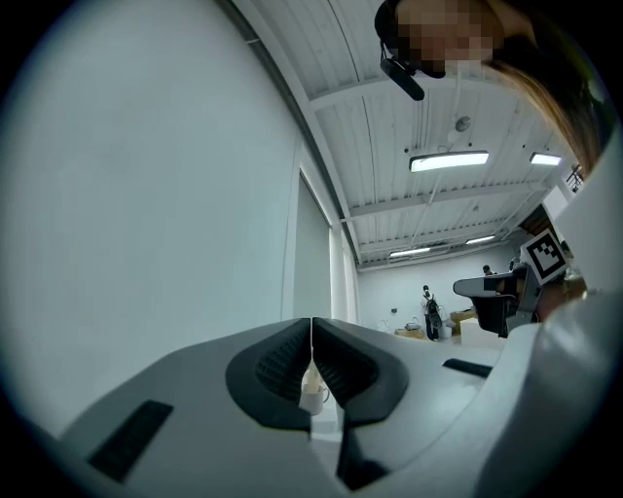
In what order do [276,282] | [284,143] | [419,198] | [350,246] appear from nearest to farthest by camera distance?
[276,282]
[284,143]
[419,198]
[350,246]

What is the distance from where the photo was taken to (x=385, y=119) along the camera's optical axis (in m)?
1.25

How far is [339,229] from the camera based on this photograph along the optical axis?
280.3 centimetres

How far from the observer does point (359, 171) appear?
199.6 centimetres

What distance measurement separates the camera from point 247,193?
0.48 meters

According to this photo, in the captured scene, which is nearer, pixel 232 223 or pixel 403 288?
pixel 232 223

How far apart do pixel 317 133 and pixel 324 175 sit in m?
0.73

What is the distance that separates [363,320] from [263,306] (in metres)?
5.61

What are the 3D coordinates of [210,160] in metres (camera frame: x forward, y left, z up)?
(0.336, 0.292, 0.255)

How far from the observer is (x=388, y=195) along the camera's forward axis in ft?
8.05

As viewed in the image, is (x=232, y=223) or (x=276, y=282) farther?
(x=276, y=282)

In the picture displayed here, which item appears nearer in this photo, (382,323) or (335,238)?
(335,238)

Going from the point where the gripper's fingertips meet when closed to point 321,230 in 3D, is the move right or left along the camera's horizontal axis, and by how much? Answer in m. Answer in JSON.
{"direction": "right", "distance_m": 0.135}

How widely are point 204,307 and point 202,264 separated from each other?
10.1 centimetres

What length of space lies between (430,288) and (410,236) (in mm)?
2393

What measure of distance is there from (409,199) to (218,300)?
3.15m

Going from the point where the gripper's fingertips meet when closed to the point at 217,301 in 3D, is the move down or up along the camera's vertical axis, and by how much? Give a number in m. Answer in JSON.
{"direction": "down", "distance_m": 0.077}

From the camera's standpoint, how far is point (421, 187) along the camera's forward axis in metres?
2.17

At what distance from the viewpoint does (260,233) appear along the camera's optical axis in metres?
0.53

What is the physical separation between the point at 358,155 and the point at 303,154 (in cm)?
84.8

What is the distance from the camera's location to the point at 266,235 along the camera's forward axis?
0.56m

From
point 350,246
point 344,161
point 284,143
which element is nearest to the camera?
point 284,143

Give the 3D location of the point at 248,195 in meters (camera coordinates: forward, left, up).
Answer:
(0.488, 0.228, 0.188)

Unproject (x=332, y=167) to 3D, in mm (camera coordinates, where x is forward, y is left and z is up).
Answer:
(1702, -254, 1014)

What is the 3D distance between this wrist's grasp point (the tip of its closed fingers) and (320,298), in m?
1.68

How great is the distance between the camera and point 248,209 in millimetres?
480

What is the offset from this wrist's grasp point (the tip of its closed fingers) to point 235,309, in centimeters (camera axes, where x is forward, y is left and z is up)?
(25.0, 22.0, -11.7)
